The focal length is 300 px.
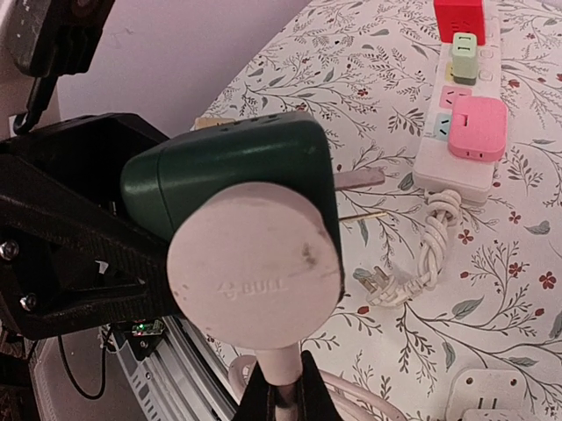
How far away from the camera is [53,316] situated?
2.96 inches

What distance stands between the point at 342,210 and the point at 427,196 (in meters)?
0.092

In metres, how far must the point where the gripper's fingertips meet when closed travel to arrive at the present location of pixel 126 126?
0.122

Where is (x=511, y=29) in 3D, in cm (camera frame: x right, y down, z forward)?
(33.0, -25.9, 28.8)

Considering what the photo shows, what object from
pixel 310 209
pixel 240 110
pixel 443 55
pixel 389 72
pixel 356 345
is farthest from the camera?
pixel 240 110

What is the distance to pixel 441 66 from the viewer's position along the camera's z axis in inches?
11.44

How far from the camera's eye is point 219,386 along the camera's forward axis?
300 millimetres

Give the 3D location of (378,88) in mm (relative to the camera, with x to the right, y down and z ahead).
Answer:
(126, -159, 358)

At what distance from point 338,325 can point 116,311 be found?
0.762ft

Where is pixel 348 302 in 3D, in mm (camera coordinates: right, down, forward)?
(64, 90, 275)

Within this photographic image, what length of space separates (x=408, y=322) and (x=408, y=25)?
1.374 ft

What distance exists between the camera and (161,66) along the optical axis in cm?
47.6

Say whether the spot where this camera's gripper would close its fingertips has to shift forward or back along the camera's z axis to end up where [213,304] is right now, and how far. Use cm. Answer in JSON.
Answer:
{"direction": "back", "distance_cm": 3.3}

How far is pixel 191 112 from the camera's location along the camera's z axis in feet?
1.864

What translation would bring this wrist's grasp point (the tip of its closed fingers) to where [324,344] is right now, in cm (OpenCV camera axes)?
(4.0, 7.8, 17.6)

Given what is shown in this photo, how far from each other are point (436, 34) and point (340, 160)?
0.254 m

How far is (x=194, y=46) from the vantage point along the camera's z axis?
19.51 inches

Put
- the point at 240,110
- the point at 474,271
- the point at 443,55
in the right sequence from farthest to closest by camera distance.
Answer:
1. the point at 240,110
2. the point at 443,55
3. the point at 474,271

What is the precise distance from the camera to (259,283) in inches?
2.32

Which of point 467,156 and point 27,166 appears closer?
point 27,166

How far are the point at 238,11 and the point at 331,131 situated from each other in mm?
361

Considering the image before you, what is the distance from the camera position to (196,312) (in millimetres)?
61

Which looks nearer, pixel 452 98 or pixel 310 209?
pixel 310 209

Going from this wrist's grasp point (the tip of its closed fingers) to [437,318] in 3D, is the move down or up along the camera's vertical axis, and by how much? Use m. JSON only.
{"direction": "down", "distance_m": 0.044}

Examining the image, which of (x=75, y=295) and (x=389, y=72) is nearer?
(x=75, y=295)

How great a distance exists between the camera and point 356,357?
250 mm

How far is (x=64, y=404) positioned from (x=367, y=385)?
2.034ft
